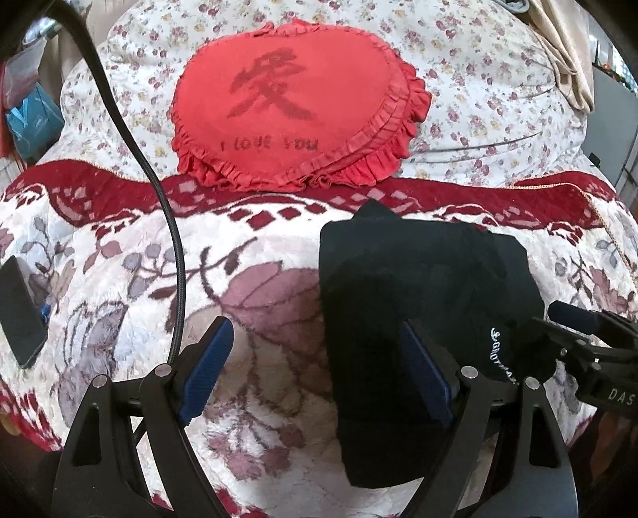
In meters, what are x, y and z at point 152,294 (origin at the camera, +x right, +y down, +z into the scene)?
(-0.152, 0.031, 0.192)

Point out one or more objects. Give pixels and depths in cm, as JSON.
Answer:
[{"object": "white lettering", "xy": [495, 354], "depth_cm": 12.2}]

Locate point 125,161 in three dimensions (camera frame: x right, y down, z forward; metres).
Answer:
(-0.413, -0.216, 0.379)

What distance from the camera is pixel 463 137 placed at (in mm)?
387

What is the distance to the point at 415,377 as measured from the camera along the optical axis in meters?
0.09

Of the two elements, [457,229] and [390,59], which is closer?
[457,229]

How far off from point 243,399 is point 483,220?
1.141 ft

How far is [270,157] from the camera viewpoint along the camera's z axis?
30.2 centimetres

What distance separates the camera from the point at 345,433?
0.11m

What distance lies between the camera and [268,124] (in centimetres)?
28.2

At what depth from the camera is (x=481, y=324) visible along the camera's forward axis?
0.444 ft

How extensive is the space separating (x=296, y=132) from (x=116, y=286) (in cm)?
27.9

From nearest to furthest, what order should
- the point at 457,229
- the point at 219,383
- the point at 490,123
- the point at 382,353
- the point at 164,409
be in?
the point at 164,409
the point at 382,353
the point at 219,383
the point at 457,229
the point at 490,123

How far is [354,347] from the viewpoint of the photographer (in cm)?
13.4

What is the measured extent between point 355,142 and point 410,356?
293 mm

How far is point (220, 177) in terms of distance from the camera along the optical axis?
1.044ft

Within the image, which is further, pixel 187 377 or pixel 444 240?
pixel 444 240

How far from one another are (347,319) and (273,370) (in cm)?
6.4
